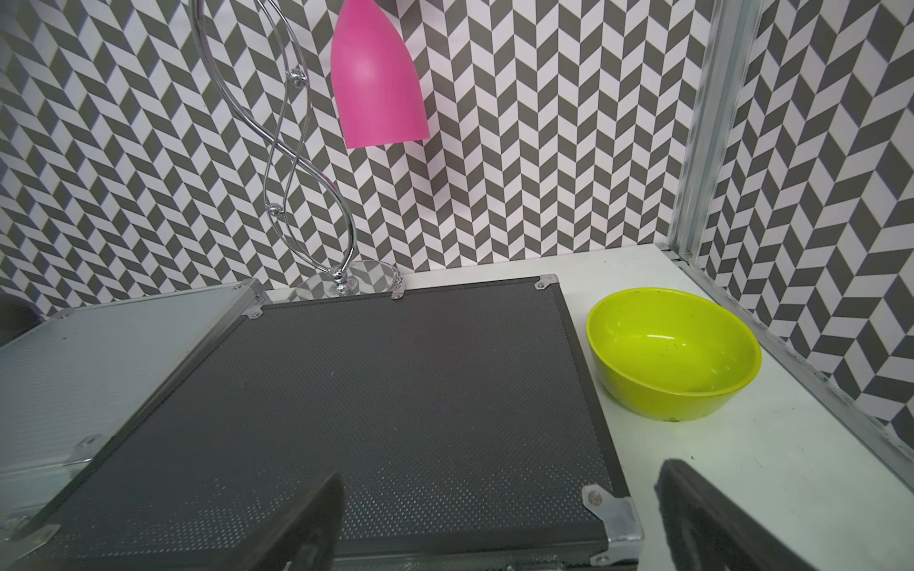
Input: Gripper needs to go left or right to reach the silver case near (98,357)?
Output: Left.
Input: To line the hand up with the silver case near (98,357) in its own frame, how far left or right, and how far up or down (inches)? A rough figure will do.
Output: 13 inches to the left and 3 inches down.
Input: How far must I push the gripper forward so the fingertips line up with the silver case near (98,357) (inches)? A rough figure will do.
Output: Around 6 inches.
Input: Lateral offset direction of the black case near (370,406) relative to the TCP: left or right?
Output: Left.
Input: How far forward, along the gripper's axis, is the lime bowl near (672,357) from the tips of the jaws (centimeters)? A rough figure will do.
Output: Around 19 centimeters.
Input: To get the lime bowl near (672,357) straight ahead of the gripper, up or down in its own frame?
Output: Down.
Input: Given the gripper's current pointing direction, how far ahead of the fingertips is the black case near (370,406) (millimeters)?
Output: Around 91 millimeters.
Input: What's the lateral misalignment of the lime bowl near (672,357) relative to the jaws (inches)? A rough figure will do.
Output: 7 inches to the right.
